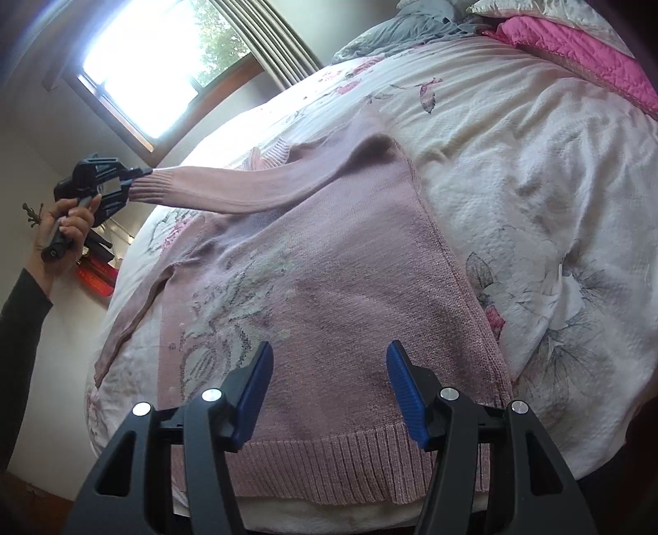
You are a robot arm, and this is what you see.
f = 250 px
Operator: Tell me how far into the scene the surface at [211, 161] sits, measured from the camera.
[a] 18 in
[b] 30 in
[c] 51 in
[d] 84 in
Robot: [b]
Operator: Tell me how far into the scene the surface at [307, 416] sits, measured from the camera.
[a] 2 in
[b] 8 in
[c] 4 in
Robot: [b]
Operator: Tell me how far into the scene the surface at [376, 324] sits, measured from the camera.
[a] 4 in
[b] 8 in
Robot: [b]
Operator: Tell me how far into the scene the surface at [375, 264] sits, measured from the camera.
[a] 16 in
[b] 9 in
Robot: [b]
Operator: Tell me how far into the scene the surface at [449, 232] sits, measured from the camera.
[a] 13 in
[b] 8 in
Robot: [b]
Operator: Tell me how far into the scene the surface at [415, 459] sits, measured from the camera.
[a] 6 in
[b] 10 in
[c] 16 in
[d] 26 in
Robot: [a]
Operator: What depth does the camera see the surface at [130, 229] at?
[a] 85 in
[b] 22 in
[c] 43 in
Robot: [a]
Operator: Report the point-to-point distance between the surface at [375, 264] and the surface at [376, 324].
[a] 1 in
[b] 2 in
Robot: [b]
